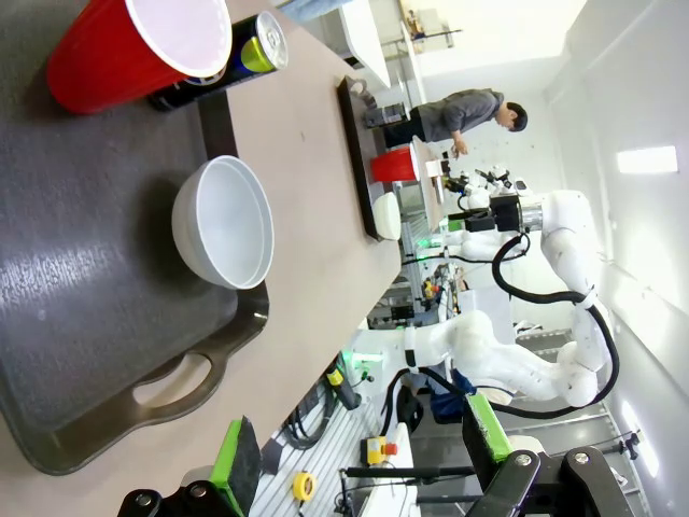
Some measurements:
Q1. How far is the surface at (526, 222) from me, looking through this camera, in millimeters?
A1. 763mm.

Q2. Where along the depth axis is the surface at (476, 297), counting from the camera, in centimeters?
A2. 290.1cm.

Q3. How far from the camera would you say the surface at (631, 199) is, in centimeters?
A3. 295.0cm.

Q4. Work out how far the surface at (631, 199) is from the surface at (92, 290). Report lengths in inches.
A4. 161.3in.

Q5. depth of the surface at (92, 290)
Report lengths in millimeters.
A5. 237mm.

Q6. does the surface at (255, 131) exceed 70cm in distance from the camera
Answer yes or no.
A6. No.

